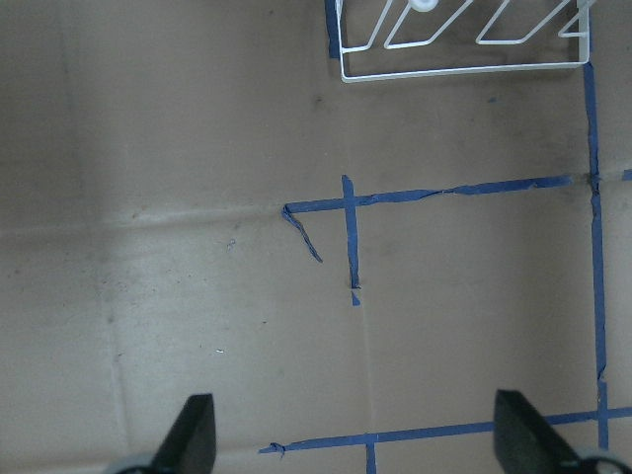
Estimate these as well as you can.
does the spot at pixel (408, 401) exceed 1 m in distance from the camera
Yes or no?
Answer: No.
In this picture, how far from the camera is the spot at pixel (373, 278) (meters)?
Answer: 0.453 m.
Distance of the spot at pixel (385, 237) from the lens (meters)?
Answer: 0.449 m.
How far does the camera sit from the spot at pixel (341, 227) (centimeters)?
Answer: 44.8 cm.
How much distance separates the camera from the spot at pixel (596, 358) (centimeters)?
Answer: 46.3 cm.
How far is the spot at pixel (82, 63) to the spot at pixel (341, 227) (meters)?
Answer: 0.289 m.
